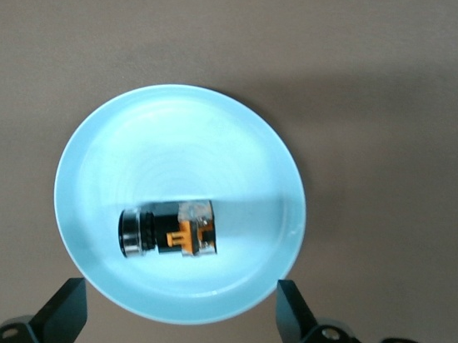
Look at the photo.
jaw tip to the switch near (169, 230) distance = 6 cm
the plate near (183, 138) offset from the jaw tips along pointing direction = 8 cm
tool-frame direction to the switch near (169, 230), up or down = Up
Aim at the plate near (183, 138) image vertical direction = Up
